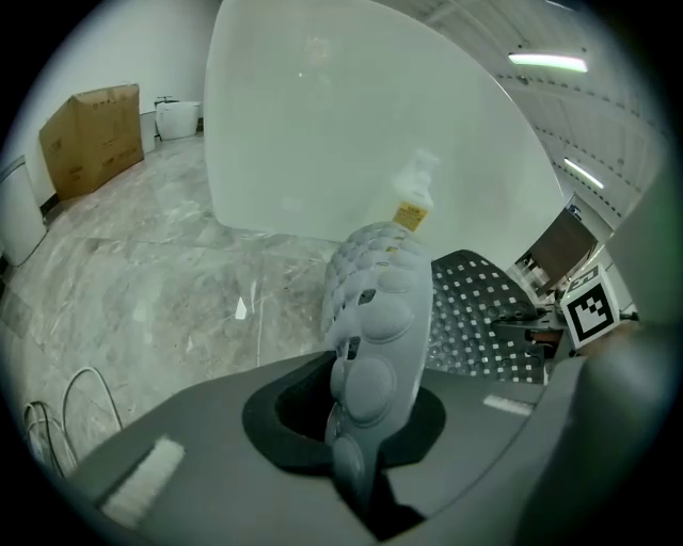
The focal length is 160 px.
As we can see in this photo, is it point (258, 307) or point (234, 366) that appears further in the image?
point (258, 307)

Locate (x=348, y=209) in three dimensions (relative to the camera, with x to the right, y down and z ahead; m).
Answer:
(0.018, -0.161, 0.394)

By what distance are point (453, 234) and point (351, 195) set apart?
384mm

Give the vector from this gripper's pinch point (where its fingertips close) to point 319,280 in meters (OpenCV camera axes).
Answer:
(-0.057, -0.034, 0.253)

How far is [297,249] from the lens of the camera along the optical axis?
40.9cm

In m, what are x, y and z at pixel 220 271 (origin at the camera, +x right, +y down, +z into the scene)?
(-0.264, -0.003, 0.304)

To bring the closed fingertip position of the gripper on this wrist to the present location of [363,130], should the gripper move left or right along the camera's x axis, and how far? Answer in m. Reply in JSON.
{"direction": "right", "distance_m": 0.036}

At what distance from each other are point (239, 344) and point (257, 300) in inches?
3.59

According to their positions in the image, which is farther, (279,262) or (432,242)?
(432,242)

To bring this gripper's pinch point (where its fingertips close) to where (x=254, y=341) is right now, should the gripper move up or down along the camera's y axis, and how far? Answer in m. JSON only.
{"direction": "down", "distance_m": 0.064}

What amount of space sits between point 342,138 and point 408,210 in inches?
8.11

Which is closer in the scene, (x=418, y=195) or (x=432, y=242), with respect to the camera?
(x=418, y=195)

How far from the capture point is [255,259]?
351 millimetres

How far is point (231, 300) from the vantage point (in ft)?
0.899

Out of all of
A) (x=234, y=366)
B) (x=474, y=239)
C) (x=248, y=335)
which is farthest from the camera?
(x=474, y=239)

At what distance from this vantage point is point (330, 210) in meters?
0.393

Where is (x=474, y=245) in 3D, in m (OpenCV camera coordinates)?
(0.533, -0.108, 0.535)

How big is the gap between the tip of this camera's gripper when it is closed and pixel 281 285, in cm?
25.8

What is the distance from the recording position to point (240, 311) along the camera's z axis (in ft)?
0.873

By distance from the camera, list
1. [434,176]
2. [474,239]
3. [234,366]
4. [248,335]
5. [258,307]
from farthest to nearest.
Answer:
1. [474,239]
2. [434,176]
3. [258,307]
4. [248,335]
5. [234,366]

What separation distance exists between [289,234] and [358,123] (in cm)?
31.6

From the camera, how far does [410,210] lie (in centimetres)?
32.7

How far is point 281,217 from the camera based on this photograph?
39.2 centimetres

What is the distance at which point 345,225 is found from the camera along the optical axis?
43.0 centimetres

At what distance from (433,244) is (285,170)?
1.681 feet

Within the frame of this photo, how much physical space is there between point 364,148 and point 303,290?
12.85 inches

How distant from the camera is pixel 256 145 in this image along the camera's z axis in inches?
10.17
